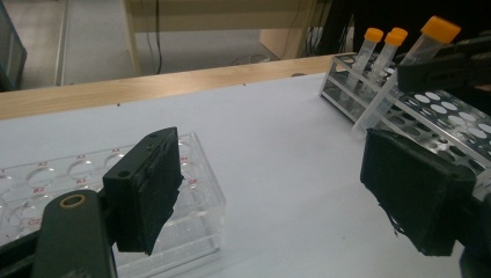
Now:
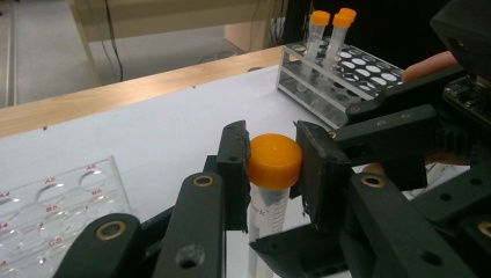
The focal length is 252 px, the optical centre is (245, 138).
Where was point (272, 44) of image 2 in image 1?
[306, 52]
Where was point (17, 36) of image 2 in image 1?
[70, 21]
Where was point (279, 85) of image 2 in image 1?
[323, 92]
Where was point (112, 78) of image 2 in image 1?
[151, 68]
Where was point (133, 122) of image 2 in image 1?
[192, 109]
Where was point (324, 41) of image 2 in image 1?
[372, 56]
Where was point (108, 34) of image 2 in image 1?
[154, 26]
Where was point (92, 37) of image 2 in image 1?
[138, 28]
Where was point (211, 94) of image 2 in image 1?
[259, 93]
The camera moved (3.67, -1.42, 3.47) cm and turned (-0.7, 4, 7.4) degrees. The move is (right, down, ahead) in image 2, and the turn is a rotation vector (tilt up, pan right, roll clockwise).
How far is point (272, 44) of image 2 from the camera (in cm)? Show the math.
Match in image 1: (306, 52)
Lens distortion: small
With the camera's turn undone = (306, 52) rotated by (0.7, -4, -7.4) degrees = (276, 44)
Parallax in x = 276 - 272 = 4 px, too small to triangulate
Depth ≈ 184.0 cm
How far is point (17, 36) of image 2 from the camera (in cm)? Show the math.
Match in image 1: (70, 21)
Lens distortion: small
With the camera's turn undone = (70, 21) rotated by (0.7, -4, -7.4) degrees = (26, 37)
Parallax in x = 26 - 17 = 9 px, too small to triangulate
Depth ≈ 206.9 cm
